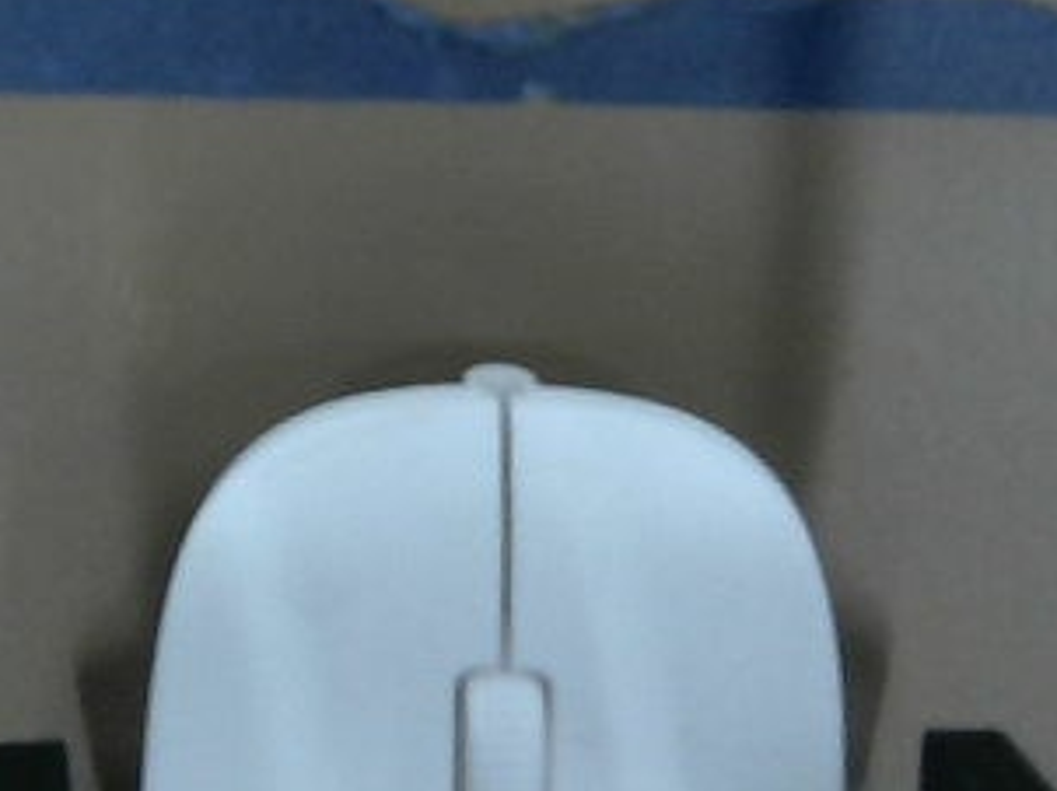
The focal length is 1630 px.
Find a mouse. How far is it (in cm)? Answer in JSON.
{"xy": [495, 722], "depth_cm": 12.6}
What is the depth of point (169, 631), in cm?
12.8
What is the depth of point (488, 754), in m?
0.126
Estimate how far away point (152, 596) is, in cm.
14.7
